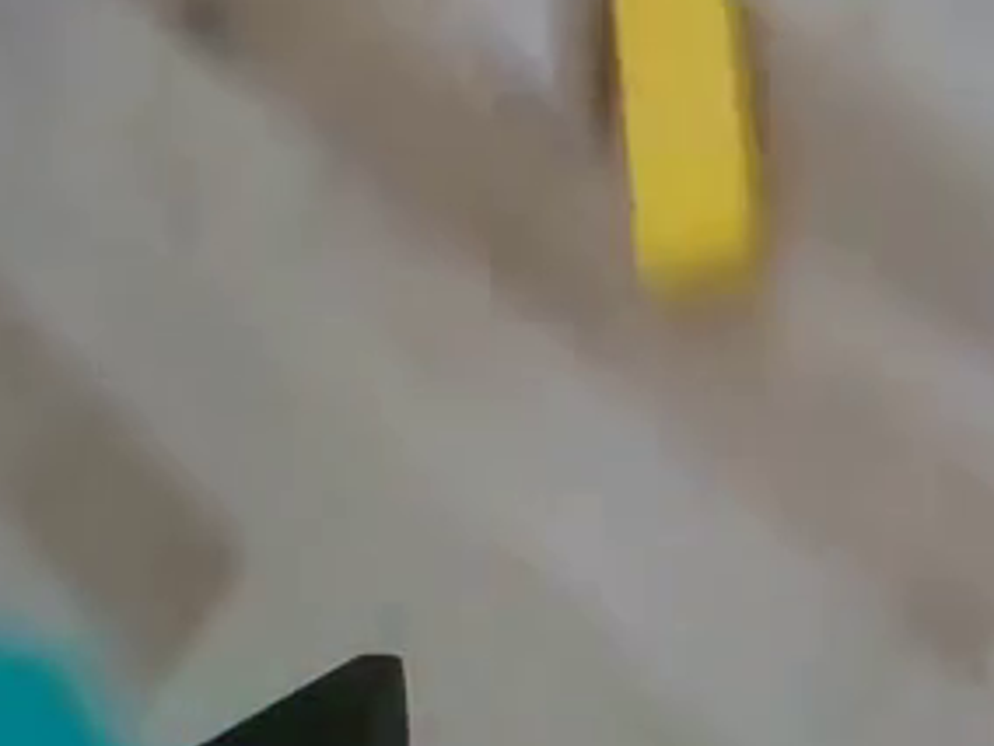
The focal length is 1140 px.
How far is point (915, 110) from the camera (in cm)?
23.2
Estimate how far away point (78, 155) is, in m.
0.323
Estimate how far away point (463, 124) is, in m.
0.274
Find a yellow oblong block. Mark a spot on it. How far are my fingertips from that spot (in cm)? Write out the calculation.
Where the fingertips would meet: pixel (726, 707), depth: about 10.9 cm
Yellow oblong block: pixel (684, 106), depth: about 23.5 cm
Forward = object depth - fingertip depth = 23.5 - 10.9 = 12.6 cm
Right of the fingertips: about 0.4 cm
Down from the fingertips: about -10.2 cm
Straight-line distance = sqrt(forward^2 + right^2 + down^2) = sqrt(12.6^2 + 0.4^2 + (-10.2)^2) = 16.2 cm
